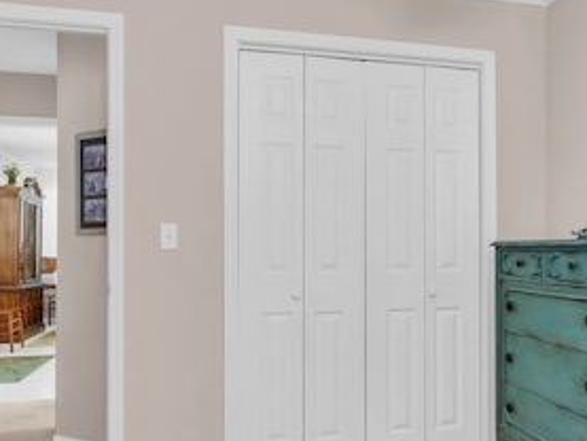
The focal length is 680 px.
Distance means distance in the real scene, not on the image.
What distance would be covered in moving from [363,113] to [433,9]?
63cm

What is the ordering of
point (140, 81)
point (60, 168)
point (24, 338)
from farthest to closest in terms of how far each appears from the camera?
point (24, 338) > point (60, 168) > point (140, 81)

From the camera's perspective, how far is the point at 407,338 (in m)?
3.31

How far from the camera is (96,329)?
3950 millimetres

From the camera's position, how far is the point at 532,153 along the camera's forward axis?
11.1ft

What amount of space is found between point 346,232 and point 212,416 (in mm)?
1039

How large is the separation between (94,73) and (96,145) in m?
0.40

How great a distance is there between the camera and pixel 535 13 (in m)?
3.41

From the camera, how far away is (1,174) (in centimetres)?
943

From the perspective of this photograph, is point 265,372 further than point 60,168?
No

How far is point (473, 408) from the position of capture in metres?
3.34

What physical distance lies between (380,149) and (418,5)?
0.74 meters

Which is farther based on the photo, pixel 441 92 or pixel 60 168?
pixel 60 168

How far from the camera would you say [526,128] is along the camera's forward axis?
3.39 metres

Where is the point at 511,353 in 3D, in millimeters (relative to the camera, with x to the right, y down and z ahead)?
(947, 574, 2829)

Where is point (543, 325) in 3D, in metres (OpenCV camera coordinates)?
(0.98, 0.41, 2.55)

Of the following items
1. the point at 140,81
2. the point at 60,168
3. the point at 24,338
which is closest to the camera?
the point at 140,81

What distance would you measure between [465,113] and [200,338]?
1692 mm

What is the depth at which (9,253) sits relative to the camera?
28.2 ft

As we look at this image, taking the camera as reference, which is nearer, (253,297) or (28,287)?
(253,297)

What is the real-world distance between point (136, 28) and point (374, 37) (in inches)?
42.5

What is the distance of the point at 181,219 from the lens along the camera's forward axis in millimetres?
3098

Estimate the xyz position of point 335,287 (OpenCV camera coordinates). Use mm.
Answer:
(213, 321, 3258)
